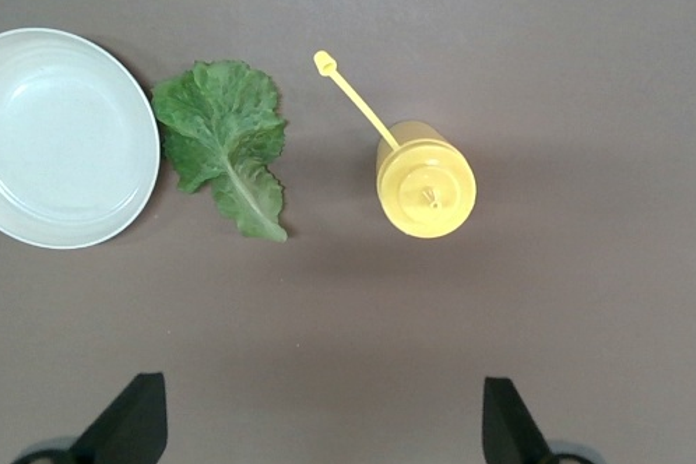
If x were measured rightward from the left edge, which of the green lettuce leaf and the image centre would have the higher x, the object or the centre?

the centre

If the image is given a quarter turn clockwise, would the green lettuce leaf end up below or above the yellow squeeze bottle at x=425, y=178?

above

